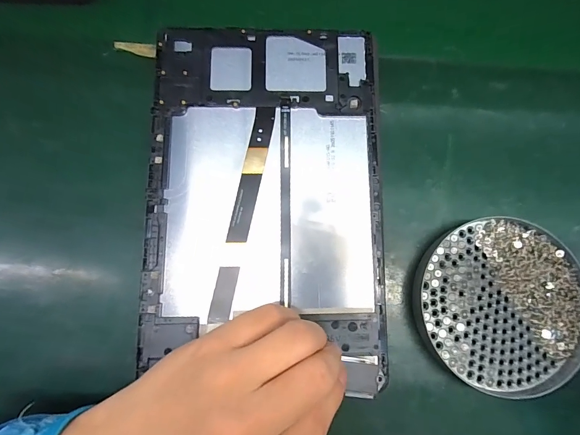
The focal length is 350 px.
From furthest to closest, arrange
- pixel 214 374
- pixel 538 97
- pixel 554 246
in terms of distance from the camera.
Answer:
pixel 538 97, pixel 554 246, pixel 214 374

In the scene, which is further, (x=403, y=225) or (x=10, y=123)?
(x=10, y=123)

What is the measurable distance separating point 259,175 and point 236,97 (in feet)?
0.19

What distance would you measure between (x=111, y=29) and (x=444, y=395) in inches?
14.34

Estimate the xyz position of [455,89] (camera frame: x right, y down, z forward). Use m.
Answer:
(0.131, -0.101, 0.264)

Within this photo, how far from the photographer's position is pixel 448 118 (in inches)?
10.29

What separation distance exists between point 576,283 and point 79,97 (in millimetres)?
384

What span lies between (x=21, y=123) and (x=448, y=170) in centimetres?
32.8

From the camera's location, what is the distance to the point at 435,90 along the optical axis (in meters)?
0.26

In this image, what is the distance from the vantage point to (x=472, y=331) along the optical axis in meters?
0.22

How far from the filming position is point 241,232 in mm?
226

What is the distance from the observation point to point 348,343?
0.681 ft

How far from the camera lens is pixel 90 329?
24.1 cm

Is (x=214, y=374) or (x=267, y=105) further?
(x=267, y=105)

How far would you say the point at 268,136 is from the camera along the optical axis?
0.771 feet

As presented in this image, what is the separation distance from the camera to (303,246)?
22.1 cm

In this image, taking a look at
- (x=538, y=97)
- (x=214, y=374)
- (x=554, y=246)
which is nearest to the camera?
(x=214, y=374)

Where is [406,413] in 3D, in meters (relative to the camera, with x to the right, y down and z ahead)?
(0.079, 0.132, 0.229)

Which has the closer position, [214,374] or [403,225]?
[214,374]

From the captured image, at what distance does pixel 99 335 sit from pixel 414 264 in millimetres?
220

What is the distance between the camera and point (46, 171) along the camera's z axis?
28.7 centimetres

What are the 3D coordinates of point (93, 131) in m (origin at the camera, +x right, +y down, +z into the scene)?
(-0.153, -0.068, 0.286)

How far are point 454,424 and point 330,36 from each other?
0.923ft
